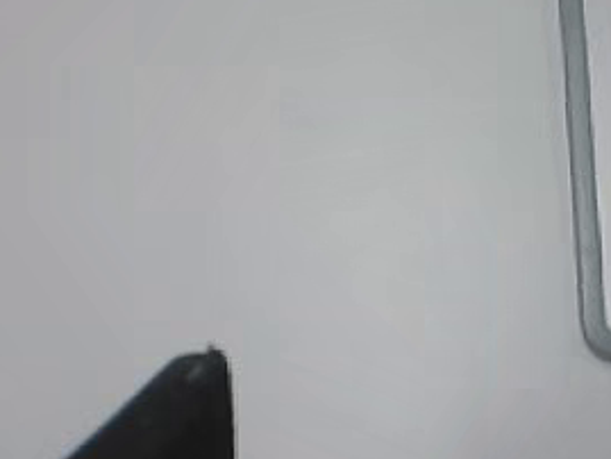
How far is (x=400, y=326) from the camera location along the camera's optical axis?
14.99 inches

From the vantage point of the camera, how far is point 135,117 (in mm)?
416

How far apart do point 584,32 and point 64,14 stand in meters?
0.196

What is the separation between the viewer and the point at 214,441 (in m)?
0.113

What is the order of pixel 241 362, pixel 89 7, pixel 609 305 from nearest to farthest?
pixel 609 305, pixel 241 362, pixel 89 7

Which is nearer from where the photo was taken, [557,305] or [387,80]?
[557,305]

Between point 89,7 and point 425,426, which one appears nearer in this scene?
point 425,426

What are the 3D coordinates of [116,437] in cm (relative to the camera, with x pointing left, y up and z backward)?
(1.6, -1.8, -10.2)

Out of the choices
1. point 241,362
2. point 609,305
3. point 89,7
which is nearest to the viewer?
point 609,305

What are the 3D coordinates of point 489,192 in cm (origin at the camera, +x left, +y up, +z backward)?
(-6.4, 1.3, -38.5)

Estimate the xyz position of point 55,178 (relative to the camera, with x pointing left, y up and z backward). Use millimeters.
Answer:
(89, 19, -416)

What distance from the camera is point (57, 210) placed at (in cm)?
41.3

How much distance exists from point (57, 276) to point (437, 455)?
14.7 cm

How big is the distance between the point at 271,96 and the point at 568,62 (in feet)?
0.357

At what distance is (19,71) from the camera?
42.9 cm

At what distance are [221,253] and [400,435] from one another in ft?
0.291

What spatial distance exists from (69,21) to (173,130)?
2.44 inches

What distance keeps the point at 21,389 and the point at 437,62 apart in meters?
0.183

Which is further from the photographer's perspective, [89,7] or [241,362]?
[89,7]

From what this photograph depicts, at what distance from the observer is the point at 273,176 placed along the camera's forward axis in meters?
0.401

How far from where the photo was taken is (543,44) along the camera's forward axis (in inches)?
15.47

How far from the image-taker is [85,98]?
0.422 meters

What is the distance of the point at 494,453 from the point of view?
36.6 cm
